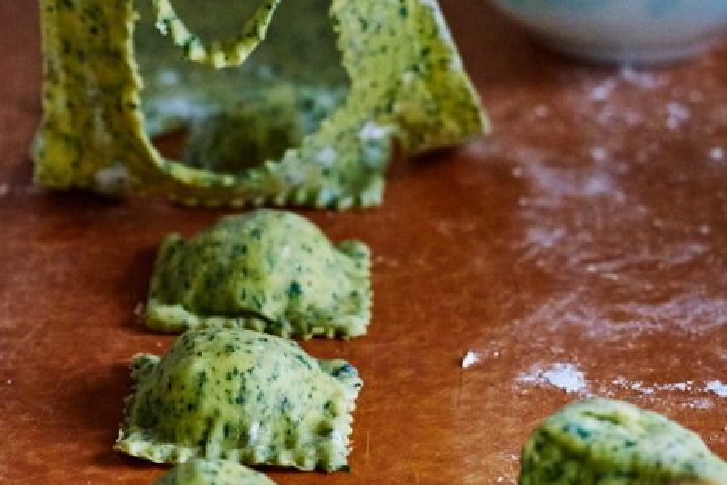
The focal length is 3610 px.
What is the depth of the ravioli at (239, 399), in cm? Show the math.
Edge pixels: (126, 396), (356, 405)
Physical size: about 5.9 cm
Size in the image = sqrt((356 - 126)^2 + (405 - 396)^2) = 230 px
Depth = focal length * physical size / size in the image = 3610 * 5.9 / 230 = 92.6 cm
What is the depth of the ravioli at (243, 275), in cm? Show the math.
Edge pixels: (152, 268), (371, 281)
Physical size: about 6.1 cm
Size in the image = sqrt((371 - 152)^2 + (281 - 268)^2) = 219 px
Depth = focal length * physical size / size in the image = 3610 * 6.1 / 219 = 100.6 cm
